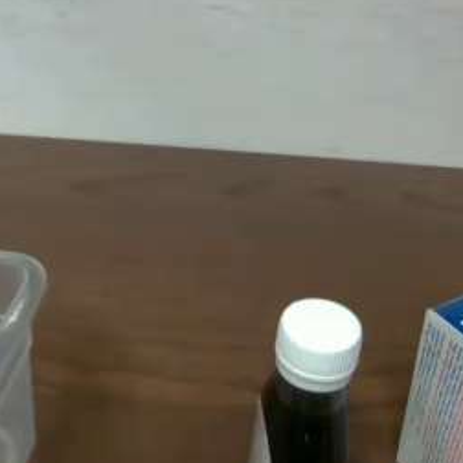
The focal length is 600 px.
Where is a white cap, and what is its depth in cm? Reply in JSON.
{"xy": [318, 335], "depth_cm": 20.4}
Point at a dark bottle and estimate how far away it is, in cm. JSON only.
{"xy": [302, 414], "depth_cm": 21.1}
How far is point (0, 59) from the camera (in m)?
0.585
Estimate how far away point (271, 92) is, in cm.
58.0
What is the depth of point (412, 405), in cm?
26.8
